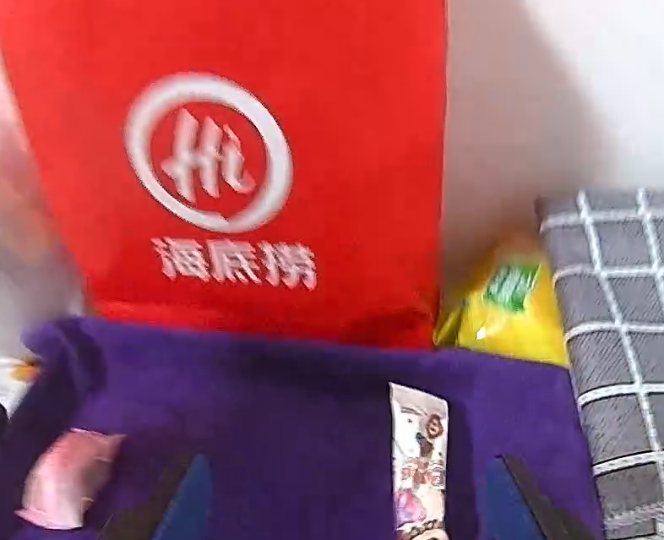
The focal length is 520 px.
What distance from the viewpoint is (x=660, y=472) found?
209 millimetres

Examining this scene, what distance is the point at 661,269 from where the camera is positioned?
283mm

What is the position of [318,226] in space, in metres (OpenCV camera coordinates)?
(-0.007, -0.022, 0.260)

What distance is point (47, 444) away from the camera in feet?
0.92

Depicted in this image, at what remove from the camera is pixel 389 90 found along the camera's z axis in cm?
21.2

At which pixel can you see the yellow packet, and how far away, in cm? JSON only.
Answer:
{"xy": [507, 301], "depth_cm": 30.2}

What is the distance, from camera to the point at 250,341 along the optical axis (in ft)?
1.02

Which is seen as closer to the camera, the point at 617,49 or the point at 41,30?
the point at 41,30

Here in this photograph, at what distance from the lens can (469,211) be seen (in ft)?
1.18

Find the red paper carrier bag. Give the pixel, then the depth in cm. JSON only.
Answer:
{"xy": [246, 140], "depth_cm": 23.5}

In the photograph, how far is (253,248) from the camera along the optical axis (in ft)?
0.90

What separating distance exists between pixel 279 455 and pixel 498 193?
8.87 inches

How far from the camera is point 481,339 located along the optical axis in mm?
296

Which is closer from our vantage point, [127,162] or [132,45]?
[132,45]

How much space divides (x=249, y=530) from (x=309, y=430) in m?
0.07

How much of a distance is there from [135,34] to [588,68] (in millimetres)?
261

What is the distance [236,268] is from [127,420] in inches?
4.89

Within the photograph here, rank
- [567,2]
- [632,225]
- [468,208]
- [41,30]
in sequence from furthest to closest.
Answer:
[468,208], [632,225], [567,2], [41,30]

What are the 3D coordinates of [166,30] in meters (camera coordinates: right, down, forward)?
(-0.073, -0.108, 0.206)
